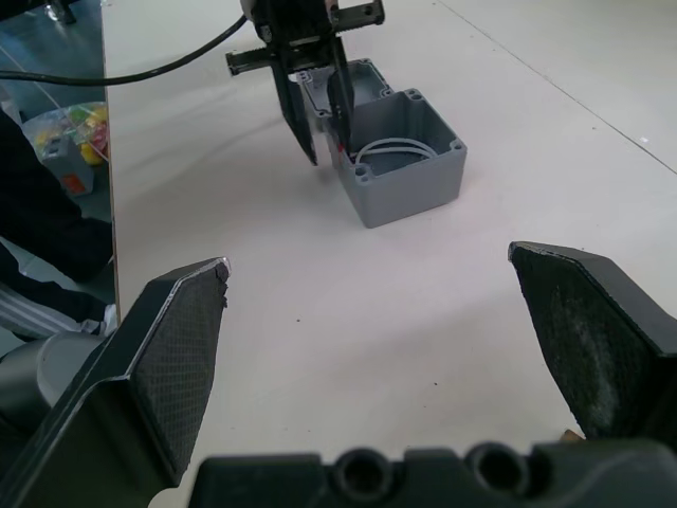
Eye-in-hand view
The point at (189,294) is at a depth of 3.1 inches.
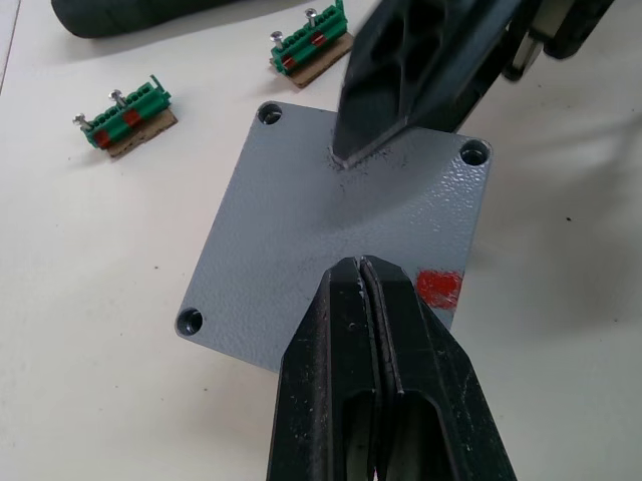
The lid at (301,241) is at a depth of 4.4 inches.
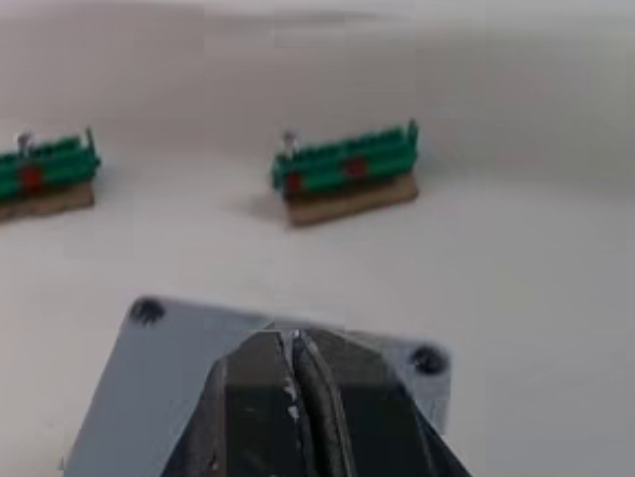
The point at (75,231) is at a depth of 11.2 inches.
